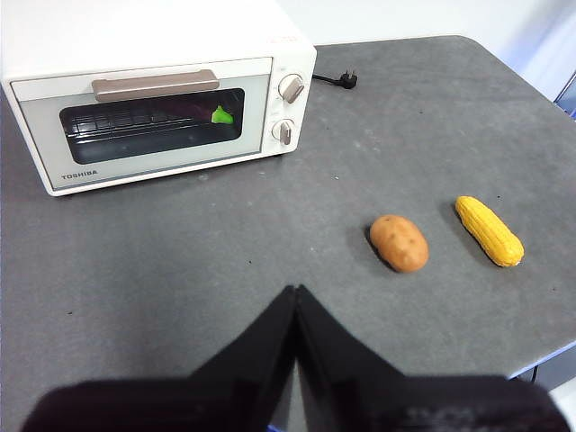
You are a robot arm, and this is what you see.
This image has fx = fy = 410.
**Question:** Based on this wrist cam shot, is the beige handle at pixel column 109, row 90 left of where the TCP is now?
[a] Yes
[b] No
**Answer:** [a] Yes

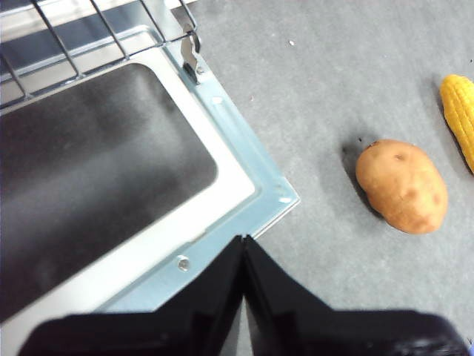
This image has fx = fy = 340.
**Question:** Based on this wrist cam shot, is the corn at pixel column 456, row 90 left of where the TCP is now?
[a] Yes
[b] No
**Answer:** [b] No

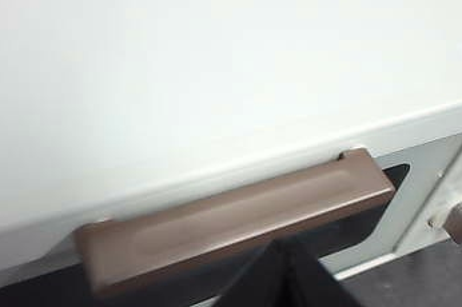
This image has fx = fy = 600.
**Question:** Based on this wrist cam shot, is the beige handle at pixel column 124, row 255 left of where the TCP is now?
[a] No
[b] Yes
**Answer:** [b] Yes

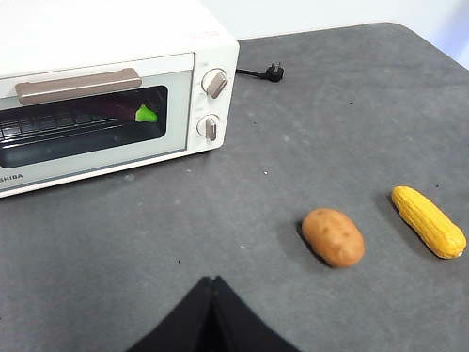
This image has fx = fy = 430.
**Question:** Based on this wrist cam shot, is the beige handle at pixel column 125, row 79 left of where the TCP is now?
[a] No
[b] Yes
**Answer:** [b] Yes

